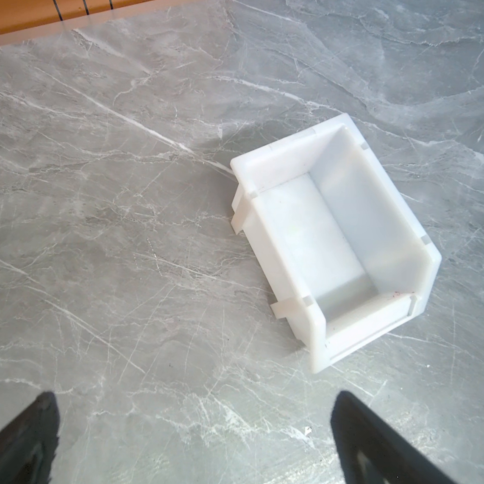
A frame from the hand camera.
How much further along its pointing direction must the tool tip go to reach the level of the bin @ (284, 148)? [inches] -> around 7.7in
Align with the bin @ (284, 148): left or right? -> right
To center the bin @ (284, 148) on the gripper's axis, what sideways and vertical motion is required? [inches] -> 2.9in right, then 1.9in up
